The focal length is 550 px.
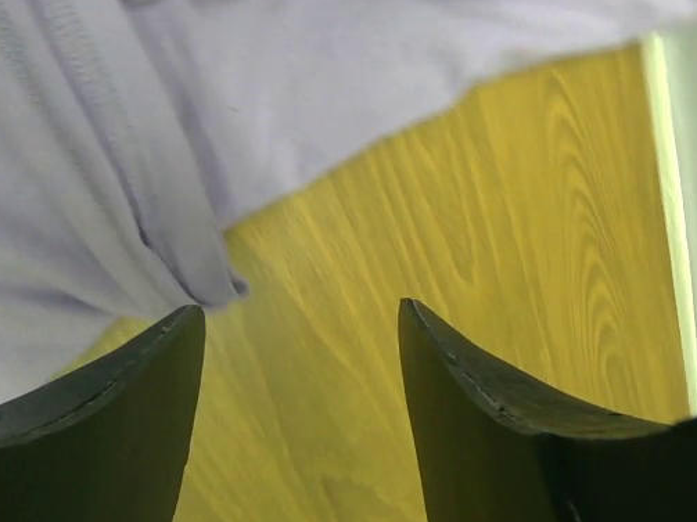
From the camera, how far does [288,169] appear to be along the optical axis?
0.703 feet

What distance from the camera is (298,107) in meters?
0.21

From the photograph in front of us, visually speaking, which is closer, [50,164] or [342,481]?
[50,164]

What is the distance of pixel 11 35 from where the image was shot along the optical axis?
0.16 meters

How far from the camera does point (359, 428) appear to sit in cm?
26.3

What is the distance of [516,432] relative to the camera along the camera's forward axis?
64 millimetres

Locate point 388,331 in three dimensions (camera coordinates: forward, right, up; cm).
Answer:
(25.7, 1.8, -3.3)

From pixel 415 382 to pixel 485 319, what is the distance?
0.532 feet

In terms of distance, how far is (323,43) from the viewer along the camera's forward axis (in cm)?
20.3

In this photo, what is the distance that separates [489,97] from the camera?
252mm

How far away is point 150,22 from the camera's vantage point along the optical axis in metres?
0.18

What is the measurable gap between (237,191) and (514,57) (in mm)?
138

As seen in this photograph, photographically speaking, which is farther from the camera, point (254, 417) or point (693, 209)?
point (693, 209)

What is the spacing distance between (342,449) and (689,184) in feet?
0.82

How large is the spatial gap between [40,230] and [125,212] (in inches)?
1.11

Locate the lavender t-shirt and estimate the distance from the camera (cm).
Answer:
[150, 72], 18.4 cm

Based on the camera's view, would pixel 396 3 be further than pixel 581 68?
No

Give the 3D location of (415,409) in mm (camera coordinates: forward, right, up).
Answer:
(130, 15, -35)
